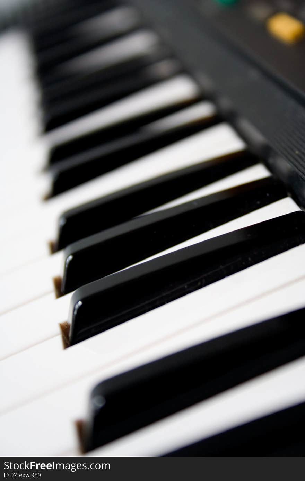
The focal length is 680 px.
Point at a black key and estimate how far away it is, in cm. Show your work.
Location: (162, 231)
Edge pixels: (63, 273), (279, 183)
Apparent size = √((279 − 63)² + (273 − 183)²) = 234 px
True size ≈ 6.9 cm
Distance = focal length × true size / apparent size = 680 × 6.9 / 234 = 20.1 cm
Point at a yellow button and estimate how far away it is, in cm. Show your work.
Location: (286, 28)
Edge pixels: (267, 20), (303, 35)
Apparent size = √((303 − 267)² + (35 − 20)²) = 39 px
True size ≈ 1.3 cm
Distance = focal length × true size / apparent size = 680 × 1.3 / 39 = 22.7 cm
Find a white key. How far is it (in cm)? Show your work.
Location: (129, 107)
Edge pixels: (49, 139), (194, 82)
Apparent size = √((194 − 49)² + (139 − 82)²) = 156 px
True size ≈ 6.0 cm
Distance = focal length × true size / apparent size = 680 × 6.0 / 156 = 26.2 cm
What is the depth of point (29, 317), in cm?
19.8
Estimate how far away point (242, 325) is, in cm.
17.5
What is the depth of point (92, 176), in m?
0.237
